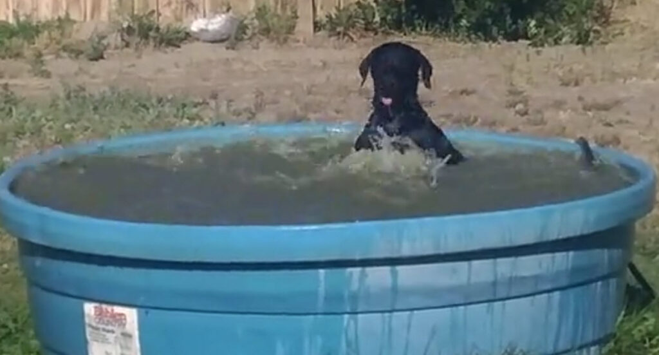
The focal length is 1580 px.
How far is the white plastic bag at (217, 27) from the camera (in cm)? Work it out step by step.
Opposite edges: (188, 29), (239, 20)
Real size ≈ 39.5 cm
Size in the image = √((239 − 188)² + (29 − 20)²) = 52 px
Distance = focal length × real size ÷ size in the image = 1580 × 39.5 ÷ 52 = 1200.2 cm
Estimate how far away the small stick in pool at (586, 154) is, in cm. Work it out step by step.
Opposite edges: (580, 136), (591, 168)
Real size ≈ 10.1 cm
Size in the image = √((591 − 580)² + (168 − 136)²) = 34 px
Distance = focal length × real size ÷ size in the image = 1580 × 10.1 ÷ 34 = 469.4 cm
